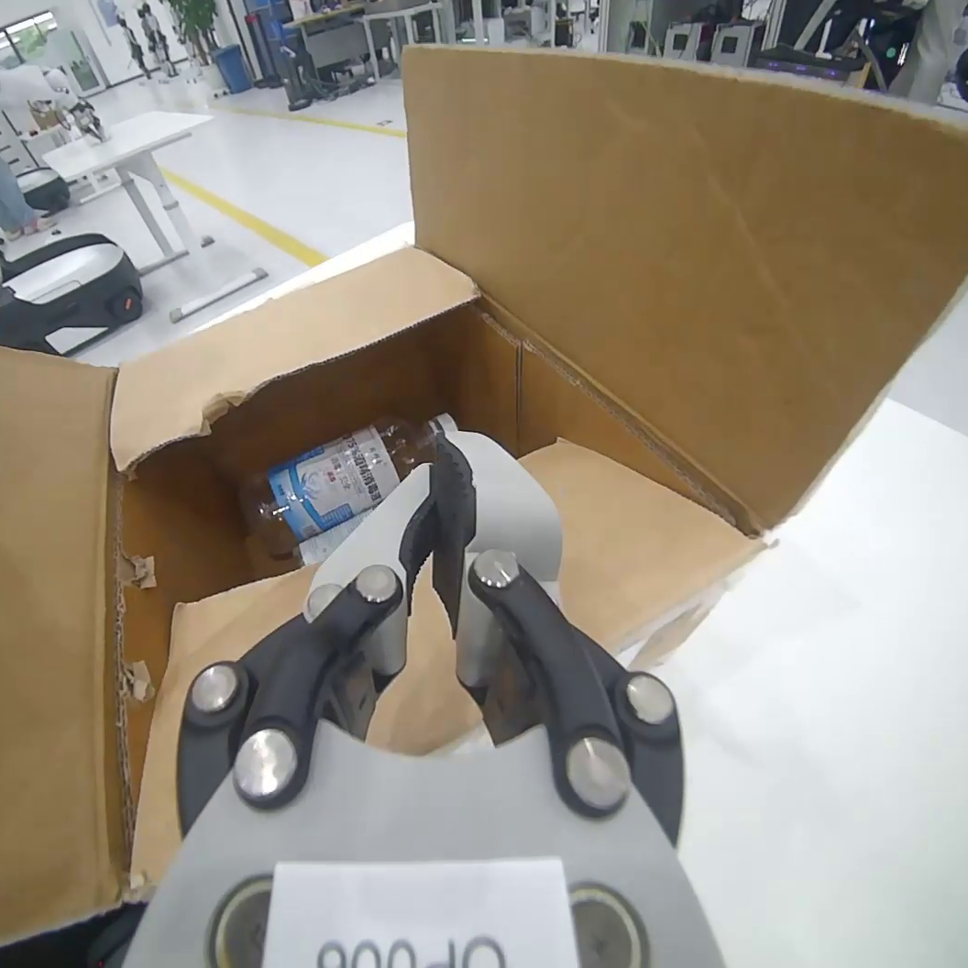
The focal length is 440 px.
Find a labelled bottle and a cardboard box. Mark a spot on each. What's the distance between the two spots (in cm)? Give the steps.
Labelled bottle: pixel (313, 492), depth ≈ 33.2 cm
Cardboard box: pixel (712, 347), depth ≈ 14.8 cm
Difference in the image plane ≈ 20.0 cm
Depth difference = 33.2 − 14.8 = 18.4 cm
Total distance = √(difference in the image plane² + depth difference²) = √(20.0² + 18.4²) = 27.2 cm
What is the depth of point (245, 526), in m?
0.375
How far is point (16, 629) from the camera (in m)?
0.159
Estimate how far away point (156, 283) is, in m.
2.150
